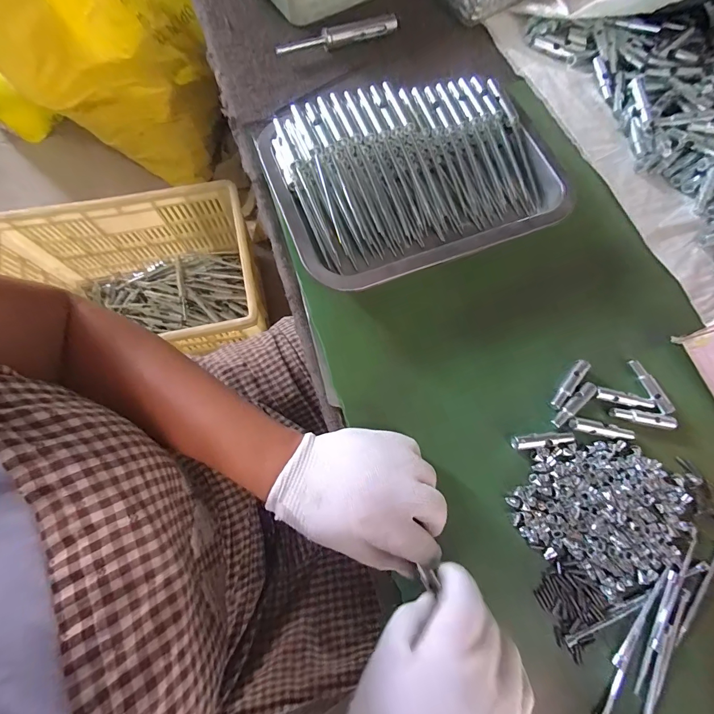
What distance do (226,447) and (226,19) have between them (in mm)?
468

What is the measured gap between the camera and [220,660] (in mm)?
214

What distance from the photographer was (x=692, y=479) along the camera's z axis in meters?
0.296

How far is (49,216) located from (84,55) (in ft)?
1.262

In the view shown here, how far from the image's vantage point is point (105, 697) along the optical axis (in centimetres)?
14.6

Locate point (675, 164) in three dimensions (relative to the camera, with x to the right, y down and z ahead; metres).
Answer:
(0.342, -0.207, 0.383)

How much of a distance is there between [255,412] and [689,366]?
0.393 metres

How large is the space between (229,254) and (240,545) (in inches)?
29.67

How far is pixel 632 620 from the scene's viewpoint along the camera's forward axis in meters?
0.266

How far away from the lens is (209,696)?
18.9 centimetres

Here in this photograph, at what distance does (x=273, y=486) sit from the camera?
24.8 centimetres

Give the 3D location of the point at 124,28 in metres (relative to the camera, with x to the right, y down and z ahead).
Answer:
(-0.520, -0.735, 0.798)

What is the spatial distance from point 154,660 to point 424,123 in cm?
42.1

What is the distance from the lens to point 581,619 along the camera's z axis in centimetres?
26.4

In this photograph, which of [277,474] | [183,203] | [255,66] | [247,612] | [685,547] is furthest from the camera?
[183,203]

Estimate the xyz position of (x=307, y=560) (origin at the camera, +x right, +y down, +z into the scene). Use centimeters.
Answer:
(-5.7, 23.3, 41.0)

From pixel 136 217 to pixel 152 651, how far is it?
2.651ft

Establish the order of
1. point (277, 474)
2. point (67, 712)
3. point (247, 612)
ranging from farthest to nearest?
point (247, 612)
point (277, 474)
point (67, 712)

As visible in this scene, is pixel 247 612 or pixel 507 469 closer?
pixel 507 469

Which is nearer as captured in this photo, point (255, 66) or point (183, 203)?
point (255, 66)

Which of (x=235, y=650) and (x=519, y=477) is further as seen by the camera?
(x=235, y=650)

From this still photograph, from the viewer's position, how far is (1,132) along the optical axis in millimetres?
1085

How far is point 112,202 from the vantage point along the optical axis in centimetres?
70.2
